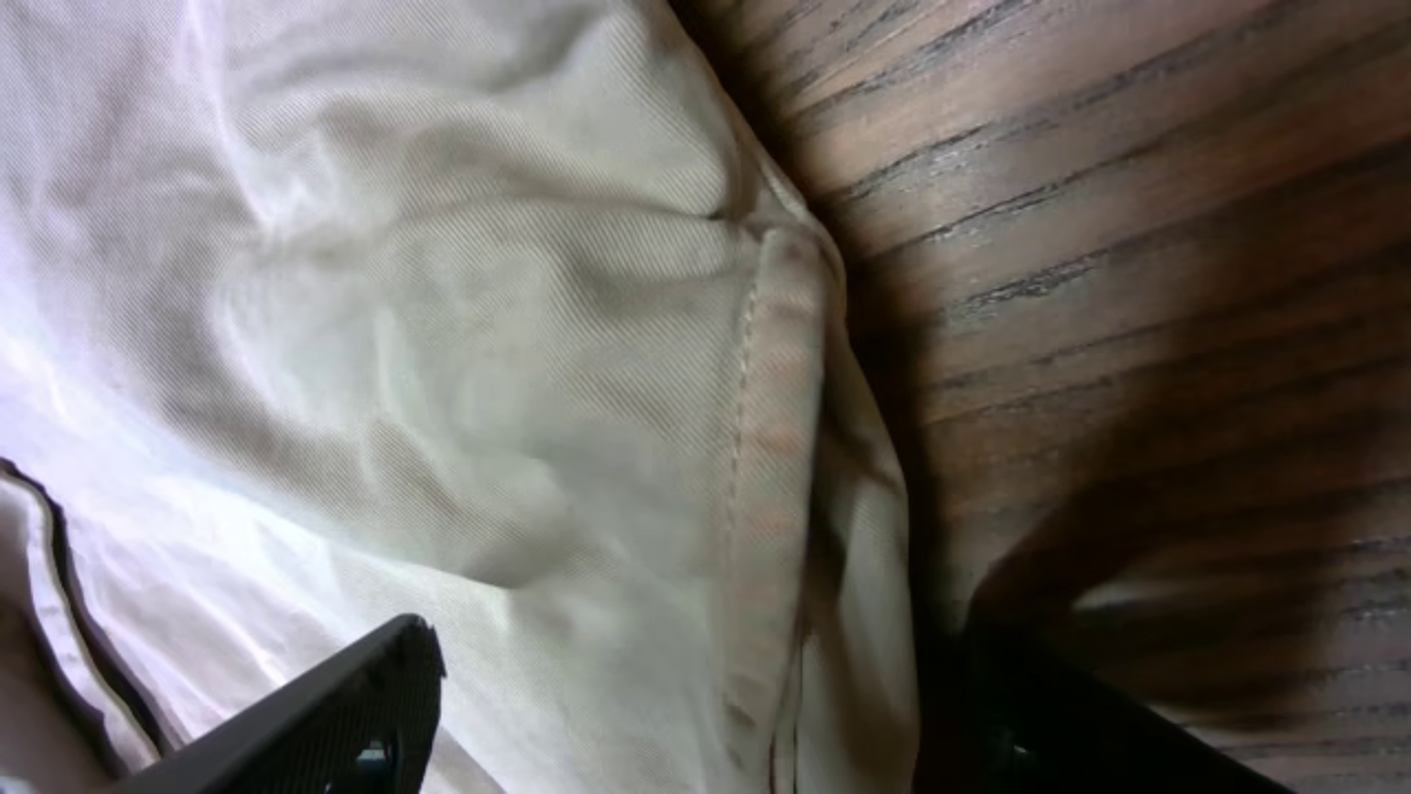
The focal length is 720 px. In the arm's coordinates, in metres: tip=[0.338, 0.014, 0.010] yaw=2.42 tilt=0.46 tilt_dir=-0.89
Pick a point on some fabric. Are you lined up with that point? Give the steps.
Fabric: at (428, 367)
Where the gripper would land: (723, 621)
Gap right in the image ≈ -0.059 m
Gap up in the image ≈ 0.026 m
Image right, in the arm's axes = (cos(yaw), sin(yaw)) = (cos(2.42), sin(2.42)) = (-0.751, 0.661)
Image up, in the arm's axes = (-sin(yaw), cos(yaw)) = (-0.661, -0.751)
Move = gap right × image right + gap up × image up = -0.059 × (-0.751, 0.661) + 0.026 × (-0.661, -0.751) = (0.027, -0.059) m
New position = tip + move = (0.338, 0.014) + (0.027, -0.059) = (0.365, -0.045) m
Distance to move = √(0.027² + (-0.059)²) = 0.065 m
Lined up (within 0.02 m)? 0.065 ≥ 0.02, so no
